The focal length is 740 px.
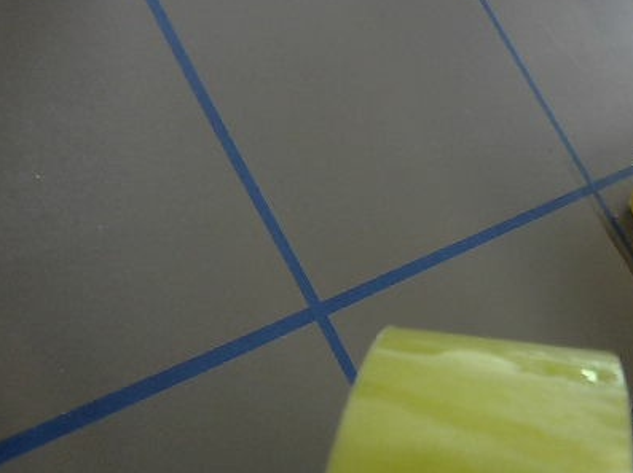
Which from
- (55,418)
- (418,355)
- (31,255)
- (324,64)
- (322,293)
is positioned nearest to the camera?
(418,355)

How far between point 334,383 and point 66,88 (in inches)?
9.81

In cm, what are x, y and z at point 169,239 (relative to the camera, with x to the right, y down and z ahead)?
(-8.9, 0.2, 46.2)

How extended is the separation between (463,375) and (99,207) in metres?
0.337

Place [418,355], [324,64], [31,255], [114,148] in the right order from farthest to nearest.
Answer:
[324,64] > [114,148] > [31,255] > [418,355]

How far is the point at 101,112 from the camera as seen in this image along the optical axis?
1.562 ft

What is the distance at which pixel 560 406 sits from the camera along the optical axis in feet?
0.469

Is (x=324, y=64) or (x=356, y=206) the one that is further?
(x=324, y=64)

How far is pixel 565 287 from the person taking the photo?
0.654 metres

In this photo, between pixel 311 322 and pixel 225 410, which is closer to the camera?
pixel 225 410

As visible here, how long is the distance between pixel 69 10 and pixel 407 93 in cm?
28.8

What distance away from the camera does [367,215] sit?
560 mm

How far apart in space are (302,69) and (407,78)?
11.6 centimetres

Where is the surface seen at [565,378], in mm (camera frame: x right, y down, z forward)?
(52, 29, 150)

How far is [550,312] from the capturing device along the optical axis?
628mm

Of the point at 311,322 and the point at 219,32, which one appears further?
the point at 219,32

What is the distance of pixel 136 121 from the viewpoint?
487mm

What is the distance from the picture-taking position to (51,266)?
417mm

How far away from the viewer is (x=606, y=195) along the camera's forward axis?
0.762 m

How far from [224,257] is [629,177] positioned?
52.6 cm

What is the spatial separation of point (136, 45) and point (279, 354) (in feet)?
0.758

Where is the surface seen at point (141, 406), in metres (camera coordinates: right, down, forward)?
(-0.094, 0.092, 0.409)

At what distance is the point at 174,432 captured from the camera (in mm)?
412
